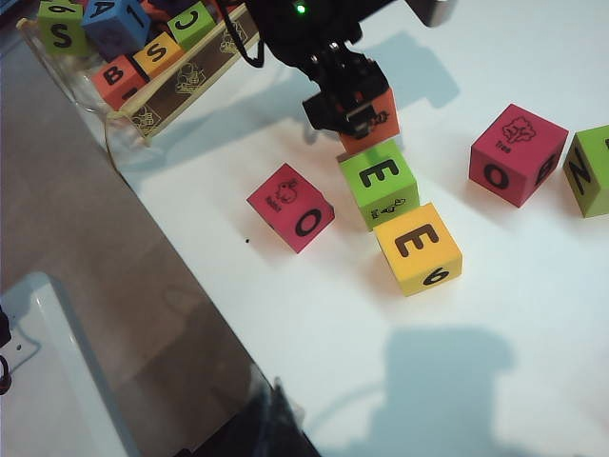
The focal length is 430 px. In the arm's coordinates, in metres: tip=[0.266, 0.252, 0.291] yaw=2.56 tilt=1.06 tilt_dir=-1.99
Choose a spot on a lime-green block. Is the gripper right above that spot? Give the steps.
Lime-green block: at (382, 181)
Where the gripper would land: (397, 441)
Offset right in the picture ≈ 0.008 m (measured in the arm's xy plane; from this camera angle, the point appears left of the landing spot)
Offset up in the picture ≈ 0.191 m
Picture right, in the arm's axes = (cos(yaw), sin(yaw)) = (cos(2.56), sin(2.56)) = (-0.836, 0.549)
Picture up, in the arm's axes = (-sin(yaw), cos(yaw)) = (-0.549, -0.836)
Move = offset right × picture right + offset up × picture up = 0.008 × (-0.836, 0.549) + 0.191 × (-0.549, -0.836) = (-0.112, -0.155) m
Goal = tip + move = (0.266, 0.252) + (-0.112, -0.155) = (0.154, 0.097) m
Length of the move = √((-0.112)² + (-0.155)²) = 0.191 m
Lined up (within 0.02 m)? 0.191 ≥ 0.02, so no
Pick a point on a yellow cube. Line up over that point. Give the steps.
Yellow cube: at (423, 256)
Where the gripper would land: (397, 441)
Offset right in the picture ≈ 0.035 m
Offset up in the picture ≈ 0.122 m
Picture right, in the arm's axes = (cos(yaw), sin(yaw)) = (cos(2.56), sin(2.56)) = (-0.836, 0.549)
Picture up, in the arm's axes = (-sin(yaw), cos(yaw)) = (-0.549, -0.836)
Move = offset right × picture right + offset up × picture up = 0.035 × (-0.836, 0.549) + 0.122 × (-0.549, -0.836) = (-0.096, -0.083) m
Goal = tip + move = (0.266, 0.252) + (-0.096, -0.083) = (0.170, 0.169) m
Length of the move = √((-0.096)² + (-0.083)²) = 0.127 m
Lined up before the move (within 0.02 m)? 0.127 ≥ 0.02, so no
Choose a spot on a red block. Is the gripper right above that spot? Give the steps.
Red block: at (517, 152)
Where the gripper would land: (397, 441)
Offset right in the picture ≈ 0.112 m
Offset up in the picture ≈ 0.198 m
Picture right, in the arm's axes = (cos(yaw), sin(yaw)) = (cos(2.56), sin(2.56)) = (-0.836, 0.549)
Picture up, in the arm's axes = (-sin(yaw), cos(yaw)) = (-0.549, -0.836)
Move = offset right × picture right + offset up × picture up = 0.112 × (-0.836, 0.549) + 0.198 × (-0.549, -0.836) = (-0.202, -0.104) m
Goal = tip + move = (0.266, 0.252) + (-0.202, -0.104) = (0.064, 0.148) m
Length of the move = √((-0.202)² + (-0.104)²) = 0.227 m
Lined up (within 0.02 m)? 0.227 ≥ 0.02, so no
